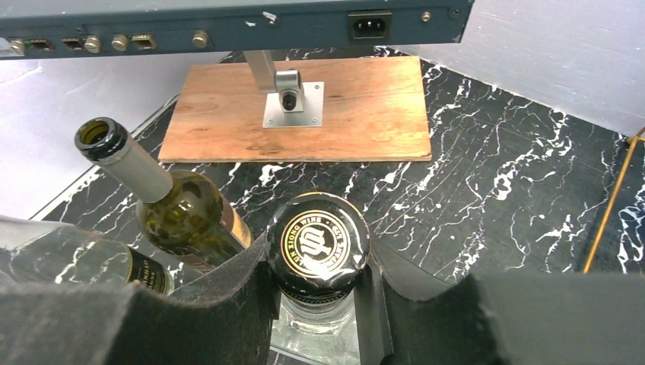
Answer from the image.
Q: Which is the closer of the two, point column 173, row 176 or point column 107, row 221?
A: point column 173, row 176
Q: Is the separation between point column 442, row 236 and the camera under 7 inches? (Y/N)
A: N
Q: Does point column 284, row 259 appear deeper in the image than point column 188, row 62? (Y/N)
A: N
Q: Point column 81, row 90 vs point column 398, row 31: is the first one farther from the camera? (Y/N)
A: Y
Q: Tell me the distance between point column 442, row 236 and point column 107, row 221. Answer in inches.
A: 19.7
